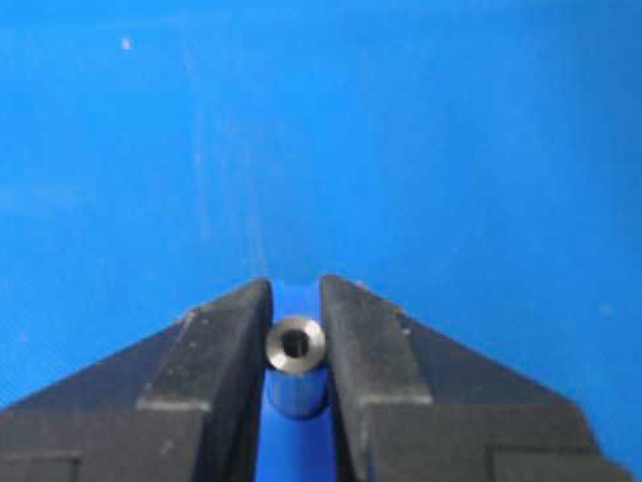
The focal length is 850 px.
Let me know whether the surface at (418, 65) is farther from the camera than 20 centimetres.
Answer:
yes
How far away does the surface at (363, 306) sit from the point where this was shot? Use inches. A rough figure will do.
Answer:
Roughly 5 inches from the viewpoint.
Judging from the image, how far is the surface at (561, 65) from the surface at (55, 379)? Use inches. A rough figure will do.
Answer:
It comes to 7 inches.
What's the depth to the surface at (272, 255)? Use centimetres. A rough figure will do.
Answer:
Roughly 24 centimetres from the viewpoint.
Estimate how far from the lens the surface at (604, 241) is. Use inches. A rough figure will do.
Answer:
About 10 inches.
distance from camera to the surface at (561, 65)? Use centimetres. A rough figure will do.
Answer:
That's 28 centimetres.
